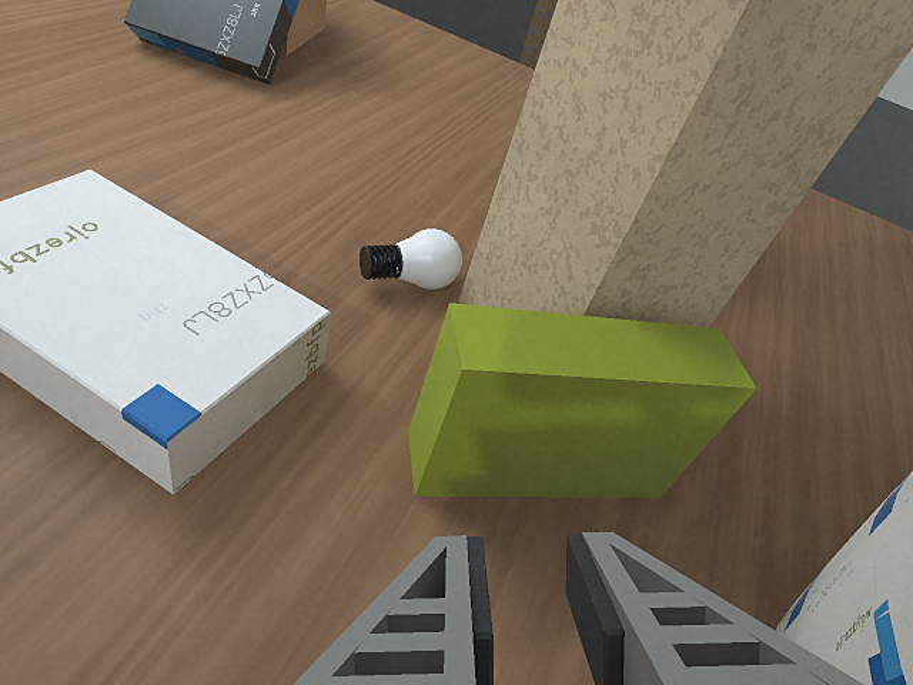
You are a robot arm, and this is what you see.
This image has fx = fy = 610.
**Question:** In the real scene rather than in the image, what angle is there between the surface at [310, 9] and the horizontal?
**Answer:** roughly 90°

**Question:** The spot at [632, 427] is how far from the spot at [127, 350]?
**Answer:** roughly 0.176 m

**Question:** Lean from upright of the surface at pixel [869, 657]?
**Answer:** roughly 8°

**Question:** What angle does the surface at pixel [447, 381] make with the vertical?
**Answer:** roughly 0°

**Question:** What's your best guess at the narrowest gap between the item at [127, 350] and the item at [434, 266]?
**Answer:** roughly 0.049 m

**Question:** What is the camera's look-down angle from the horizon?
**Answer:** roughly 42°

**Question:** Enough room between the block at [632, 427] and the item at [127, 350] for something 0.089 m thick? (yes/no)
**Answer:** no

